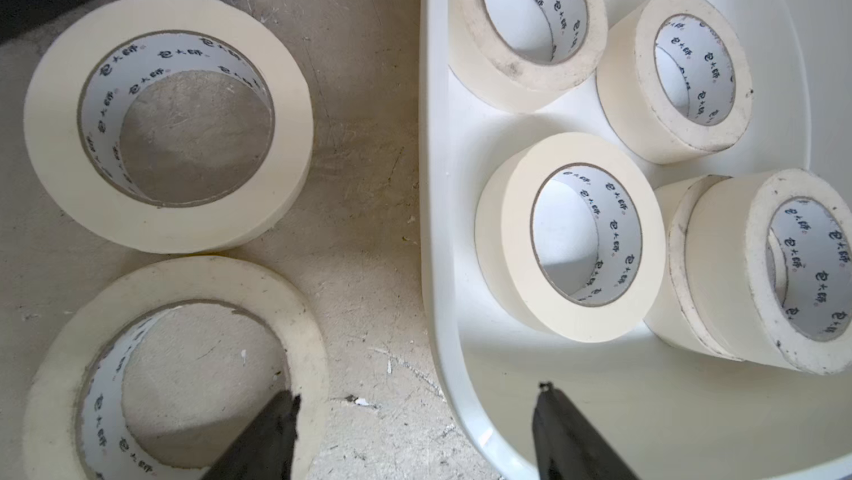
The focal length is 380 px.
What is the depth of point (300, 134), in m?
0.19
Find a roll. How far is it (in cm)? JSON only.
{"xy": [588, 304], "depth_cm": 22.0}
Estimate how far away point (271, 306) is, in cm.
17.5
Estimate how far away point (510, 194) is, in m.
0.22
